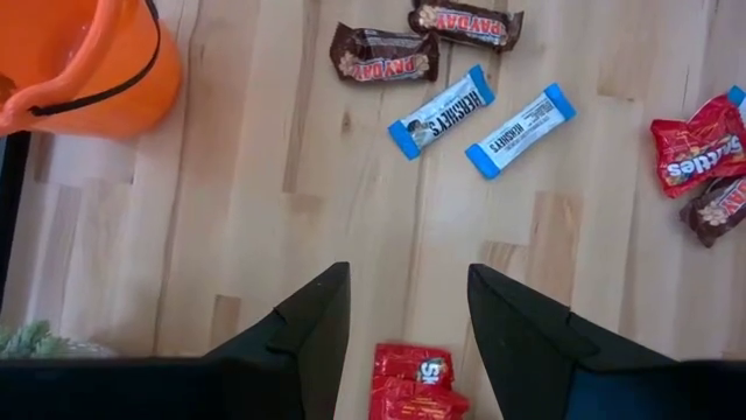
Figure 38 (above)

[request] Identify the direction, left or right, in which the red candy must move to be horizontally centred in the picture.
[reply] left
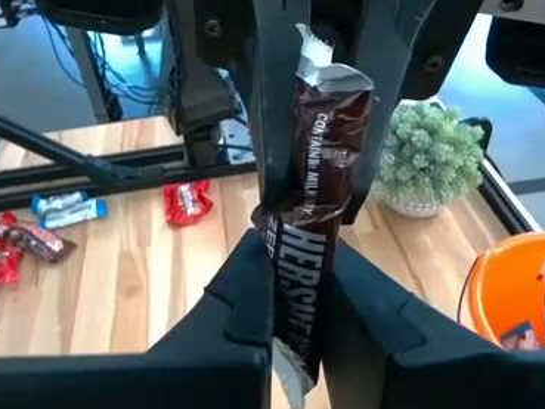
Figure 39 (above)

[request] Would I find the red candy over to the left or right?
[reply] left
